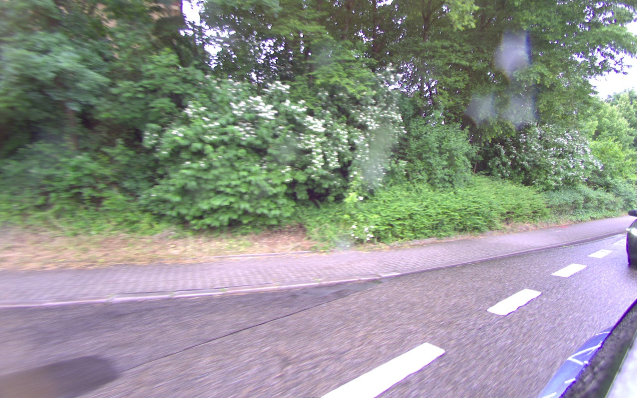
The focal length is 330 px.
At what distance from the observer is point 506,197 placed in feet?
37.7

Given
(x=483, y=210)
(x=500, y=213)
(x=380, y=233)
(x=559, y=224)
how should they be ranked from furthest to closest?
(x=559, y=224)
(x=500, y=213)
(x=483, y=210)
(x=380, y=233)

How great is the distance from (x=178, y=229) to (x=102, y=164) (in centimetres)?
231

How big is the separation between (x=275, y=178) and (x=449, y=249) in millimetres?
4557

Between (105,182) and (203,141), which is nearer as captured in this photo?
(203,141)

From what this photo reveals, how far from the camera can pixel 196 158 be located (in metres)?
7.20

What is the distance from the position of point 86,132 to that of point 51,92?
2.27 metres

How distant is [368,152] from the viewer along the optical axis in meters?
8.79

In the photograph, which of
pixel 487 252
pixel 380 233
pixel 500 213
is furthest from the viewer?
pixel 500 213

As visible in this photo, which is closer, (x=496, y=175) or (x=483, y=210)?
(x=483, y=210)

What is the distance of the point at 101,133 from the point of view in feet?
27.3

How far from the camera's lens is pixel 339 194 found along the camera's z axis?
30.2 feet

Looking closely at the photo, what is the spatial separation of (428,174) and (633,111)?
4175 cm

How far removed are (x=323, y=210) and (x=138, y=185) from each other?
4.55 meters

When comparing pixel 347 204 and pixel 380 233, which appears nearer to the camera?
pixel 347 204

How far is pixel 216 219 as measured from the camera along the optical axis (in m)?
7.58

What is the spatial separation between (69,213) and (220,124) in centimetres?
376

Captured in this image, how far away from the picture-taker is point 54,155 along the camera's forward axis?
6906mm

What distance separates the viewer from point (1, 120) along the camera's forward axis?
7.73 m

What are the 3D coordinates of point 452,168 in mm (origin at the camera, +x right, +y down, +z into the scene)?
(4513, -849, 10758)

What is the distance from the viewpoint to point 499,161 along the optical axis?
46.8 feet

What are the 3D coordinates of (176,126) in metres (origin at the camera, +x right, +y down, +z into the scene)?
(-2.98, -1.43, 7.11)

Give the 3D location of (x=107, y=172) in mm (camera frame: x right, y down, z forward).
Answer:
(-4565, -486, 7289)
